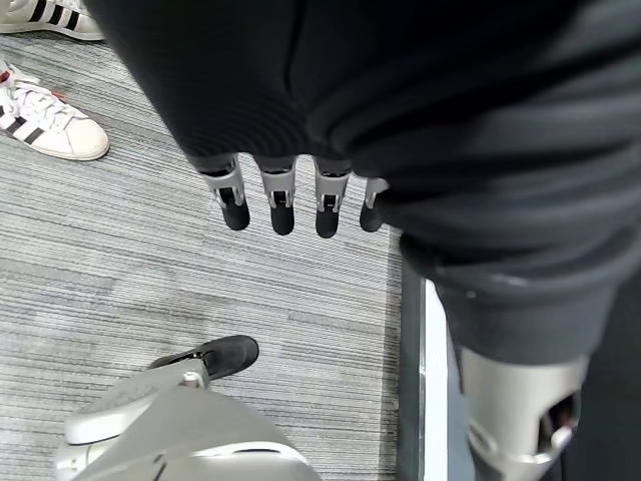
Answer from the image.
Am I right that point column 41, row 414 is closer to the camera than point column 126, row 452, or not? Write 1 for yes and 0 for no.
0

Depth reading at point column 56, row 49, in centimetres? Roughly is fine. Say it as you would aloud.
Fifty-eight centimetres.

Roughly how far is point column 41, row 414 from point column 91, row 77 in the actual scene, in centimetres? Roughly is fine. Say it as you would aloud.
Fifty-nine centimetres.

